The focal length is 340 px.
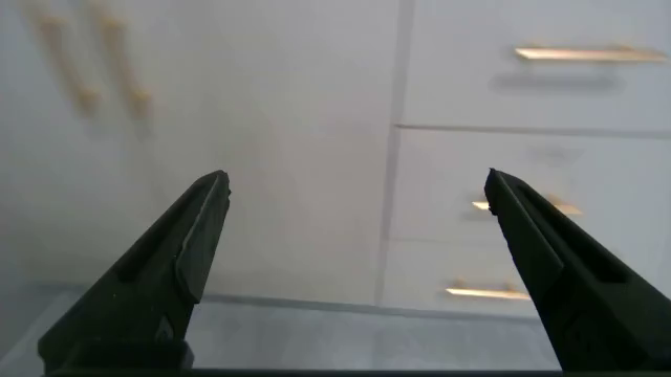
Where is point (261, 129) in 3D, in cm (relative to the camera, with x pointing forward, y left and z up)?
(52.3, 10.9, 8.8)

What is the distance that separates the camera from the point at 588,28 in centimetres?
40.1

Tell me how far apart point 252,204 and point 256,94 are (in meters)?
0.224

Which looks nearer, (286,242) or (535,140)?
(535,140)

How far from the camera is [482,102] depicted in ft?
1.538

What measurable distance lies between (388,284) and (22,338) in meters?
0.870

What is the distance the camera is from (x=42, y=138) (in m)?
0.539

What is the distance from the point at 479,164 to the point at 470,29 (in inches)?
8.44

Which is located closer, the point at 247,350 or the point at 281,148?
the point at 281,148

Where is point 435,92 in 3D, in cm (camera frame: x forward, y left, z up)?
(46.4, -13.8, 12.8)

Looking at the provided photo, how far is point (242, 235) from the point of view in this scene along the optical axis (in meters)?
0.693

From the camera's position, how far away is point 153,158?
569 millimetres

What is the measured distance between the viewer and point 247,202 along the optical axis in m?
0.627

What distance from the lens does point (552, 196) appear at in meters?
0.572

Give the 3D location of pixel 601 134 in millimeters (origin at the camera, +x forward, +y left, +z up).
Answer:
(492, -386, 76)

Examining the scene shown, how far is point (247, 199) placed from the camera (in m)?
0.623

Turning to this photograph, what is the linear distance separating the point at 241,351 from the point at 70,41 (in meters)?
0.665

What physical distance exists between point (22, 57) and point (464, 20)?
22.34 inches

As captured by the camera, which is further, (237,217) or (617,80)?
(237,217)

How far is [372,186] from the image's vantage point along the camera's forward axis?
0.589 m

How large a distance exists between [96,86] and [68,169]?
0.192 metres
